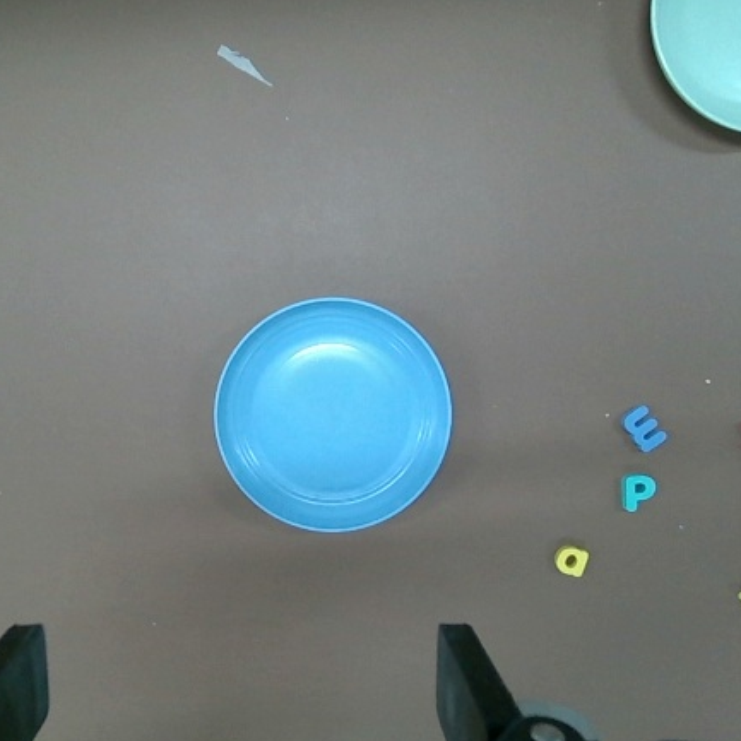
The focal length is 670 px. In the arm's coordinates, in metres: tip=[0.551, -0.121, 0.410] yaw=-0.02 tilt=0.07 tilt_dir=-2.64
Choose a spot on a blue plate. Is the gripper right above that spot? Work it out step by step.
Blue plate: at (332, 394)
Going straight down, the gripper lands at: (302, 402)
Error right in the image ≈ 0.026 m
Error up in the image ≈ 0.007 m
Image right, in the arm's axes = (cos(yaw), sin(yaw)) = (cos(-0.02), sin(-0.02)) = (1.000, -0.020)
Image up, in the arm's axes = (-sin(yaw), cos(yaw)) = (0.020, 1.000)
Move = error right * image right + error up * image up = 0.026 * (1.000, -0.020) + 0.007 * (0.020, 1.000) = (0.026, 0.006) m
Target = tip + move = (0.551, -0.121) + (0.026, 0.006) = (0.577, -0.115) m
Length of the move = sqrt(0.026^2 + 0.006^2) = 0.027 m
Lined up (within 0.02 m)? 0.027 >= 0.02, so no
